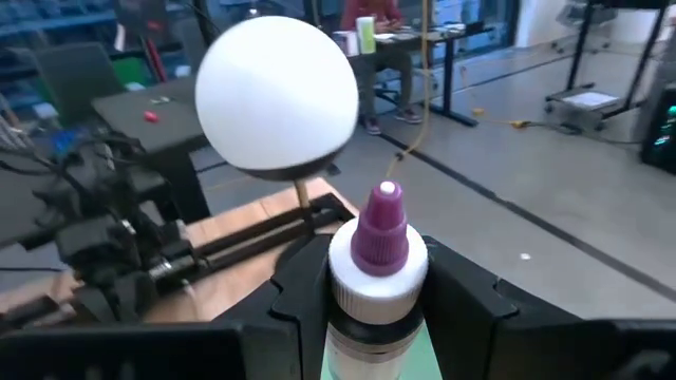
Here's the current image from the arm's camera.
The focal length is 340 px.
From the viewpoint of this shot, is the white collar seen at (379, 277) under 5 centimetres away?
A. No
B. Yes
A
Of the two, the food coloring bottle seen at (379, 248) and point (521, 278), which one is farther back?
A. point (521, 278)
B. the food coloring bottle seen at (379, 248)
A
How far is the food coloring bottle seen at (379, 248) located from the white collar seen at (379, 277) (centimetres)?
0.9 centimetres.
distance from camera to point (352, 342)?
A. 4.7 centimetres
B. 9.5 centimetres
B
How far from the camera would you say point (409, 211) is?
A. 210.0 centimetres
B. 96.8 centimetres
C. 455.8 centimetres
A
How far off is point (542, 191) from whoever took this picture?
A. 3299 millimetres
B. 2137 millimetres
B
